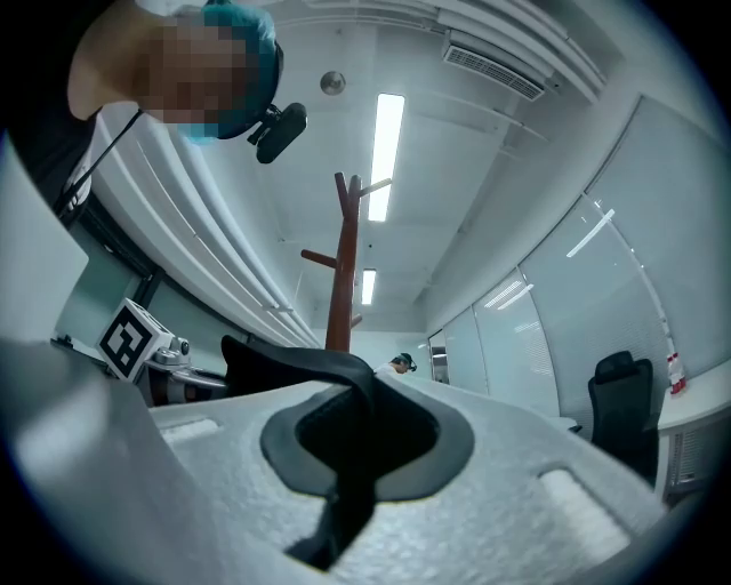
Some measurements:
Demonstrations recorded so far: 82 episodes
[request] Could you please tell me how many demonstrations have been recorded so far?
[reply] 82 episodes
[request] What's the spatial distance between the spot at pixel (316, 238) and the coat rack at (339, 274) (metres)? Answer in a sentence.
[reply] In the real scene, the spot at pixel (316, 238) and the coat rack at (339, 274) are separated by 2.79 m, point to point.
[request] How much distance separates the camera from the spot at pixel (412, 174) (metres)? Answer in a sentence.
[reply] From the look of it, the spot at pixel (412, 174) is 1.92 m from the camera.
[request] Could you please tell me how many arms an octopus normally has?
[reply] Eight arms
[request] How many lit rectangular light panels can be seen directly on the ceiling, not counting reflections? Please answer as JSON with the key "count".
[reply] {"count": 2}
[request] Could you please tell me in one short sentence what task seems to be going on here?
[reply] Someone seems to be using a gripper near a wooden coat rack, perhaps to hang something up or take it down.
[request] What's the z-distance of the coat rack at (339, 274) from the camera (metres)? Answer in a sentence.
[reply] The coat rack at (339, 274) lies at roughly 0.27 m from the camera.
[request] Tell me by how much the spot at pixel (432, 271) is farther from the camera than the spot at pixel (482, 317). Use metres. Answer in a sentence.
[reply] The spot at pixel (432, 271) is farther from the camera than the spot at pixel (482, 317) by 1.28 m.
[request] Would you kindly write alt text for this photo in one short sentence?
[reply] Fisheye view from a gripper looking up at a brown wooden coat rack in a white office, with a person leaning in at the upper left.
